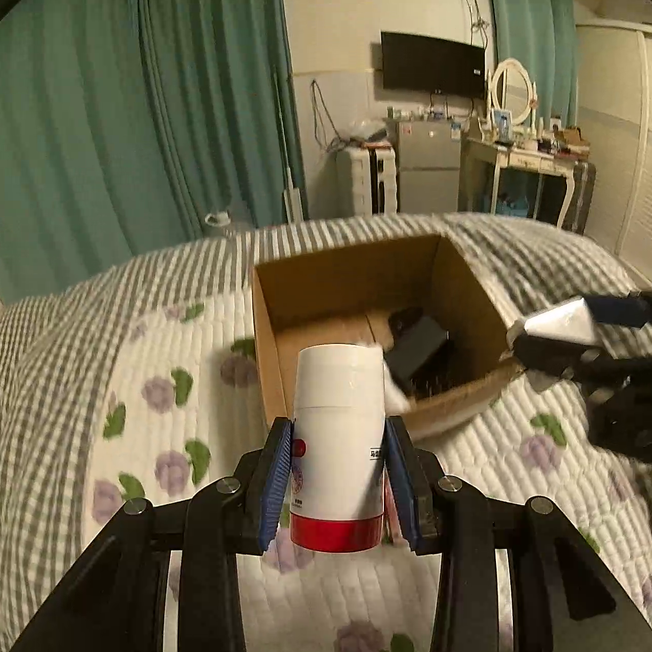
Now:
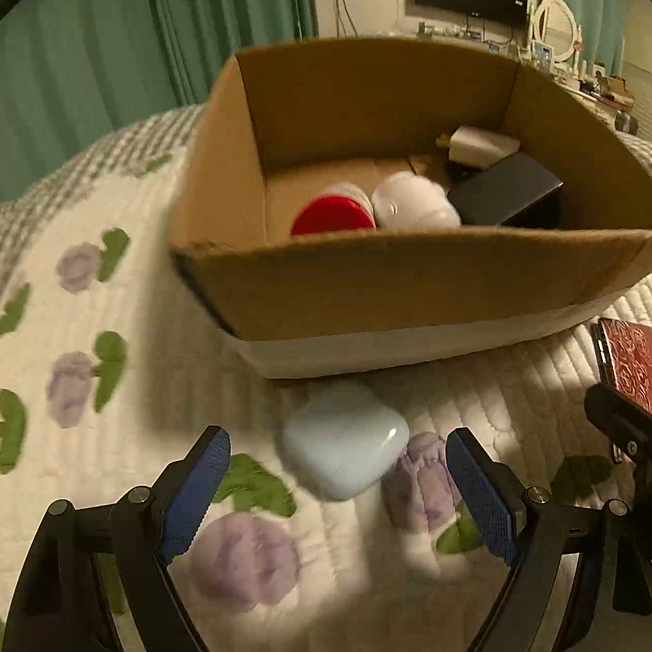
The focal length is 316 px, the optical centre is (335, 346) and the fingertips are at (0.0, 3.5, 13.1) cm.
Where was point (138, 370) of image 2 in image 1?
[219, 462]
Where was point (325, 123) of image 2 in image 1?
[311, 299]
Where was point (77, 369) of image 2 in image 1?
[175, 461]
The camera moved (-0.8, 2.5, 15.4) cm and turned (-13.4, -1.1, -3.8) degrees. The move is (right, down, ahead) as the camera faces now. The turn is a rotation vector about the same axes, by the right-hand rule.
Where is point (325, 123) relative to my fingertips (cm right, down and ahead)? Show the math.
Match in image 1: (311, 299)
Lens distortion: too large to triangulate
Depth ~ 19.2 cm
Right of the camera ~ -0.8 cm
Down from the camera ~ -16.6 cm
From the fingertips = (right, down, depth) - fingertips = (-0.8, -16.6, 19.2) - (0.0, 3.5, 13.1) = (-0.8, -20.1, 6.1) cm
Is that point where the fingertips would close? no
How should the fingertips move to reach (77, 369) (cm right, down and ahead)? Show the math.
Match in image 1: (175, 461)
Lens distortion: too large to triangulate
Depth ~ 14.0 cm
Right of the camera ~ -15.3 cm
Down from the camera ~ 1.4 cm
From the fingertips = (right, down, depth) - fingertips = (-15.3, 1.4, 14.0) - (0.0, 3.5, 13.1) = (-15.3, -2.1, 0.9) cm
Is that point where the fingertips would close? no
